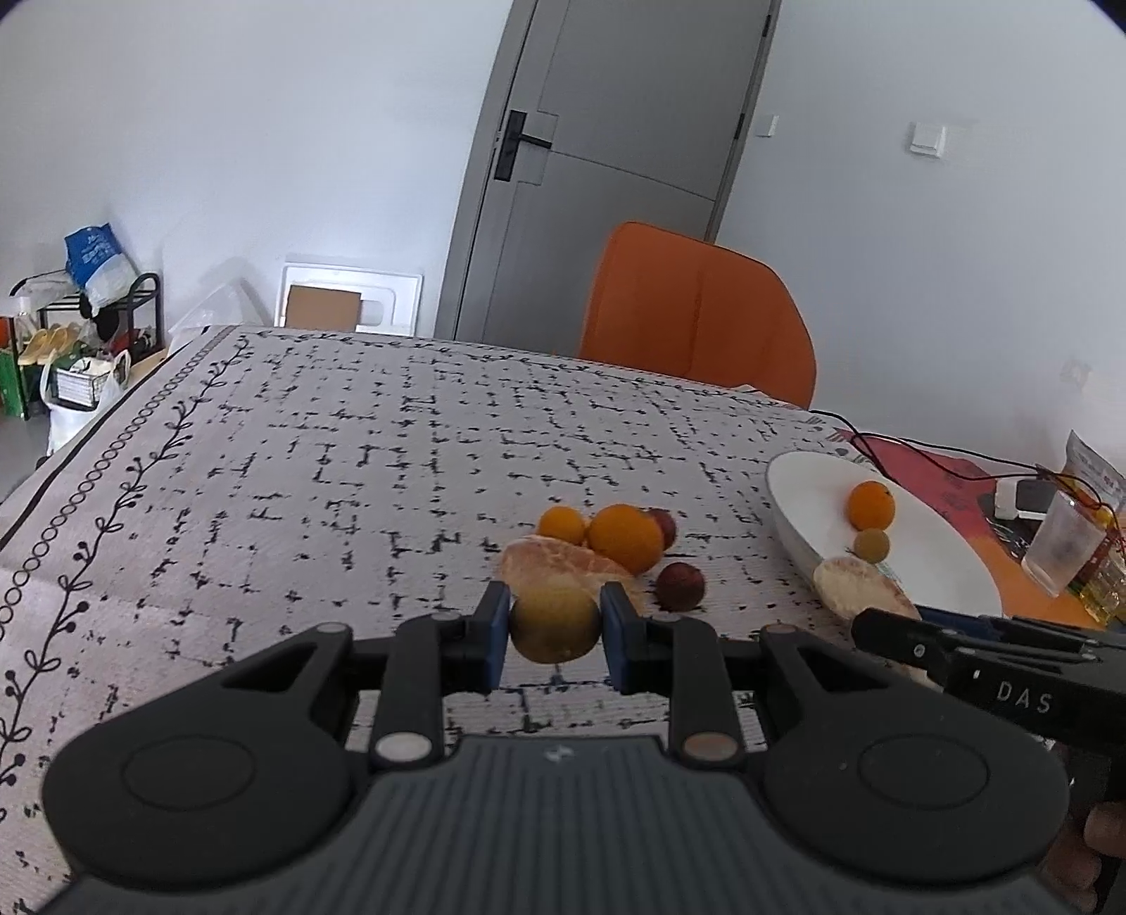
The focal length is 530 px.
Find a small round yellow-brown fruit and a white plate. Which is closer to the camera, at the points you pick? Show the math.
Small round yellow-brown fruit: pixel (557, 621), depth: about 13.0 cm
White plate: pixel (936, 566), depth: about 32.8 cm
Compare the depths: 13.0 < 32.8
Answer: small round yellow-brown fruit
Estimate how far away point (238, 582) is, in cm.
19.1
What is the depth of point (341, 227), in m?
1.425
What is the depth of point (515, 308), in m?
1.692
